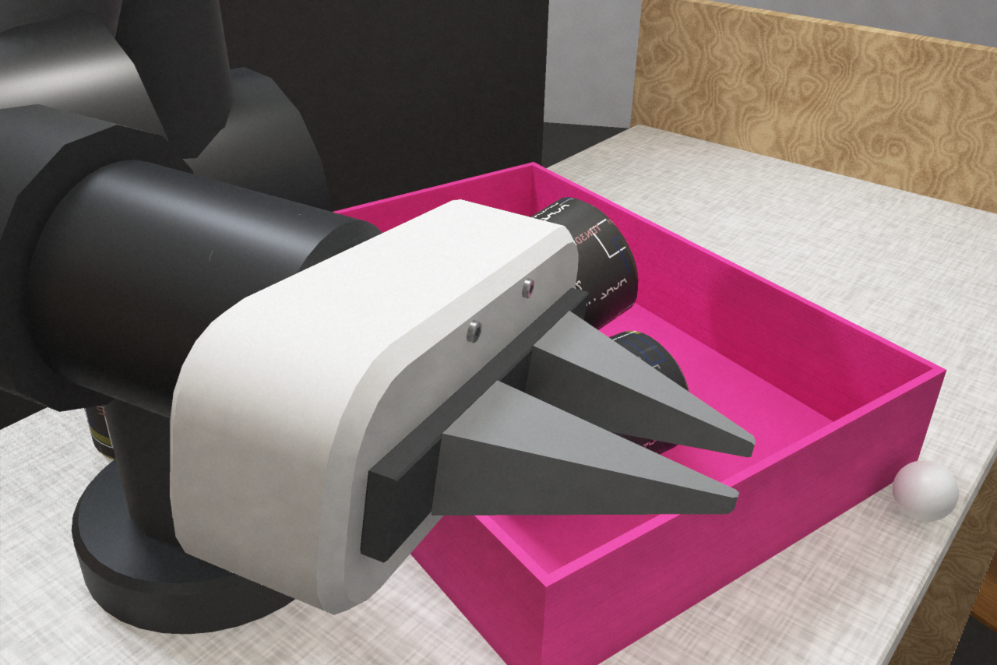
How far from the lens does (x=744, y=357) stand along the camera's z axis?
67.7 centimetres

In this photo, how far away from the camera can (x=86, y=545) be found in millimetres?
471

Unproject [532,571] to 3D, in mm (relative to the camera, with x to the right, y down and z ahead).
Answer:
(15, 104, 407)

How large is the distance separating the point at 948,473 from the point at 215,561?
18.50 inches

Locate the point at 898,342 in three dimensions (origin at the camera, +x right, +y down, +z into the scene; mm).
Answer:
(308, 7, 722)

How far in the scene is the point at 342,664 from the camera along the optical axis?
0.45m

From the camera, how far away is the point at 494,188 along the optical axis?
80.7 cm

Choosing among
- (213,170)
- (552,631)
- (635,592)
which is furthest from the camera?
(635,592)

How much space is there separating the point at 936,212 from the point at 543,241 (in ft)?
2.67

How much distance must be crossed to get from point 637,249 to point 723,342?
10.4cm

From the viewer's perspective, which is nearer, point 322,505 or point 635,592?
point 322,505

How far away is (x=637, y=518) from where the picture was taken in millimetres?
542

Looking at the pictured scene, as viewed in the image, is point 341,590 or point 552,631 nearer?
point 341,590

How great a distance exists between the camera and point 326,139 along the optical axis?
3.155 feet

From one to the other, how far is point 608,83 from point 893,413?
327.6cm

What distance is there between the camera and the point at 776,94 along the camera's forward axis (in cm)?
102.8

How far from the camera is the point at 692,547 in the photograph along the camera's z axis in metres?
0.46
